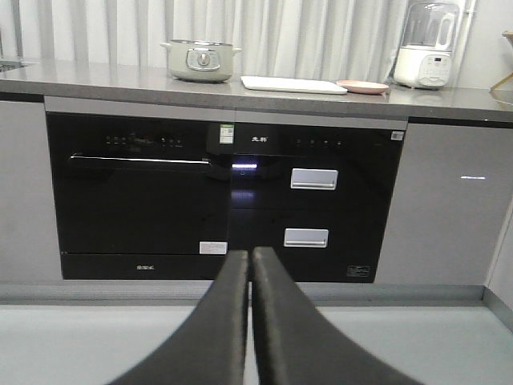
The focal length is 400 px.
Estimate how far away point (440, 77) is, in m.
1.725
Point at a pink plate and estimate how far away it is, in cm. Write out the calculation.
Location: (353, 86)
Opposite edges: (337, 84), (386, 90)
Span in pixels = √((386 − 337)² + (90 − 84)²) = 49 px
Real span ≈ 18.1 cm
Distance from the camera = focal length × real span ÷ span in pixels = 400 × 18.1 ÷ 49 = 147.8 cm
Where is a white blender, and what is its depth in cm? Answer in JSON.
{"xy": [425, 62], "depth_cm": 169.3}
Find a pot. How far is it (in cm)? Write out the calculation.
Location: (195, 60)
Opposite edges: (199, 81), (201, 41)
Span in pixels = √((201 − 199)² + (81 − 41)²) = 40 px
Real span ≈ 13.6 cm
Distance from the camera = focal length × real span ÷ span in pixels = 400 × 13.6 ÷ 40 = 136.0 cm
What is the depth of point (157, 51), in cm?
179.7
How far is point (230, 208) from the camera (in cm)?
140.9
